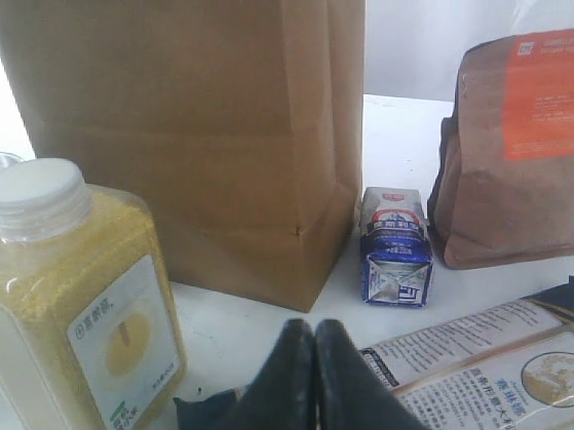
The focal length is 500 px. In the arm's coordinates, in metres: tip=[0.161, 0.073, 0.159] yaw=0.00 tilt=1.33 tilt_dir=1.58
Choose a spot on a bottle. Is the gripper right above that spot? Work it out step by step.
Bottle: pixel (74, 309)
Where the gripper would land: below the picture
Gap right in the picture ≈ -0.101 m
Gap up in the picture ≈ 0.083 m
Picture right, in the arm's axes = (cos(yaw), sin(yaw)) = (cos(0.00), sin(0.00)) = (1.000, 0.000)
Picture up, in the arm's axes = (-sin(yaw), cos(yaw)) = (0.000, 1.000)
Move = gap right × picture right + gap up × picture up = -0.101 × (1.000, 0.000) + 0.083 × (0.000, 1.000) = (-0.101, 0.083) m
New position = tip + move = (0.161, 0.073) + (-0.101, 0.083) = (0.060, 0.156) m
Distance to move = √((-0.101)² + 0.083²) = 0.131 m
Lined up (within 0.02 m)? 0.131 ≥ 0.02, so no
